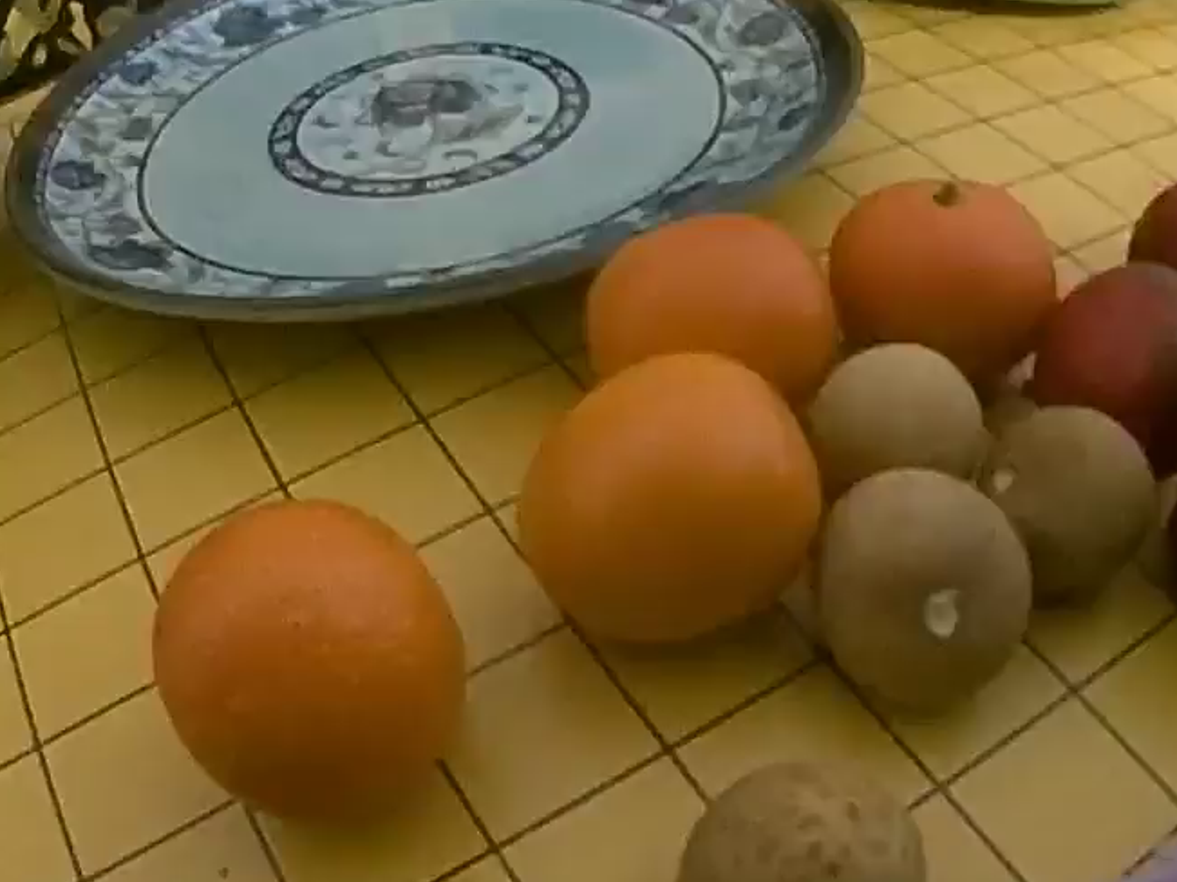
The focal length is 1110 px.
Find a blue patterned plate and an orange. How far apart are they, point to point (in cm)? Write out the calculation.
Blue patterned plate: at (449, 109), depth ≈ 21.1 cm
Orange: at (308, 647), depth ≈ 10.2 cm
Offset across the image ≈ 10.8 cm
Depth offset = 21.1 - 10.2 = 10.9 cm
Straight-line distance = √(offset across the image² + depth offset²) = √(10.8² + 10.9²) = 15.3 cm
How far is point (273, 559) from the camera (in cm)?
10.4
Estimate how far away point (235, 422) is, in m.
0.162
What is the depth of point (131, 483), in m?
0.155
